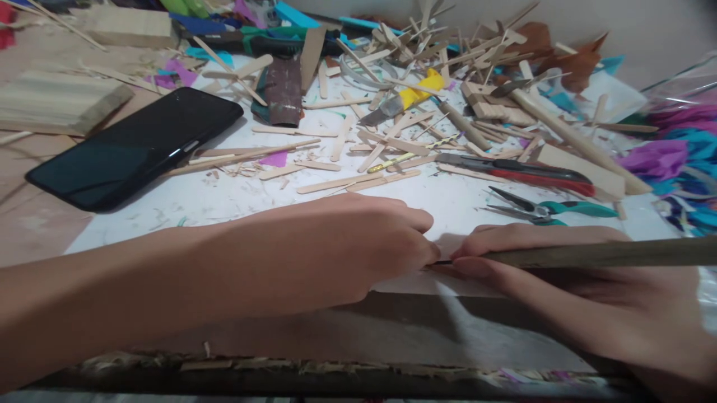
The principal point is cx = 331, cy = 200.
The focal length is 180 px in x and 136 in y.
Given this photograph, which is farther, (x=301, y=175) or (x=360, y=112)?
(x=360, y=112)

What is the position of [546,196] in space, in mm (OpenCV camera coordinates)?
(263, -6, 216)

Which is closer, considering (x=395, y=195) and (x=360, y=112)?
(x=395, y=195)

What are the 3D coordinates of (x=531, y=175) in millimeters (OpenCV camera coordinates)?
(232, -37, 204)

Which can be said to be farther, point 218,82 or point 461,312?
point 218,82

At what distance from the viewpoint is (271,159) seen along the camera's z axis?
17.5 cm

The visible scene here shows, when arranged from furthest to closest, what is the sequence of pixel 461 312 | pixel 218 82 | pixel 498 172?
pixel 498 172 > pixel 218 82 > pixel 461 312

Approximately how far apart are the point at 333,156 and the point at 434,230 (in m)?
0.140

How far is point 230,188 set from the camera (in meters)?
0.158

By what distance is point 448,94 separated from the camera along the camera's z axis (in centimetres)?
26.8

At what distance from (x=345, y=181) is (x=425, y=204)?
8.8 cm

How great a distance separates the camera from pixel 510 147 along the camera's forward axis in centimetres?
24.8

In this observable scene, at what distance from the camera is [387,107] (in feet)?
0.718

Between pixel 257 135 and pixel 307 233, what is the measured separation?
167 mm

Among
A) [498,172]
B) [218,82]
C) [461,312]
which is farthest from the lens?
[498,172]

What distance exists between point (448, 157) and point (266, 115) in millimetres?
219

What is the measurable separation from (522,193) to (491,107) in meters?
0.163

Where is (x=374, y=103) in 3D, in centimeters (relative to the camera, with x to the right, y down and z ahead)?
(5.7, -16.8, 23.2)

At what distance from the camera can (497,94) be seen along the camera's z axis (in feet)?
0.837

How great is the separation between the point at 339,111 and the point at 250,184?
16.1 cm

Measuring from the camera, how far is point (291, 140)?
0.189 metres

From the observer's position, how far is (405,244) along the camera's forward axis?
2.75 inches

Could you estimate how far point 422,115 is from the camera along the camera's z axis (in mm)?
232
